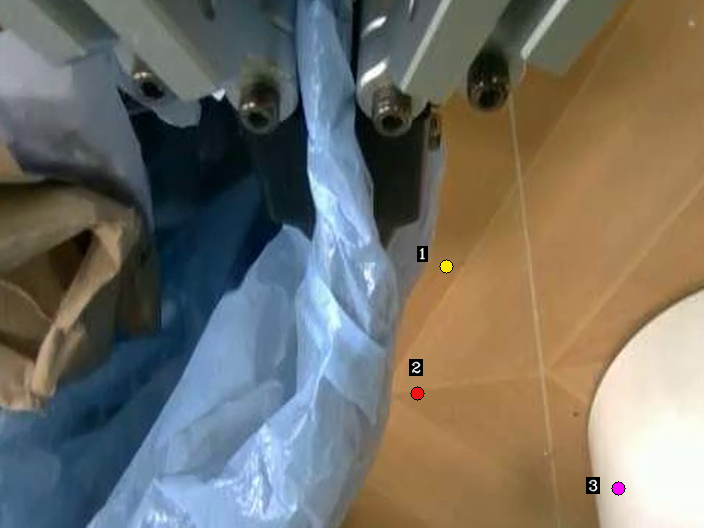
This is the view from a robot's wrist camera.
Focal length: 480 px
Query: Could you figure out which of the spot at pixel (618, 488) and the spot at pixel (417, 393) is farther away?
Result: The spot at pixel (417, 393)
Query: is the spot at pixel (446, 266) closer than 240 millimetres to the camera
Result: No
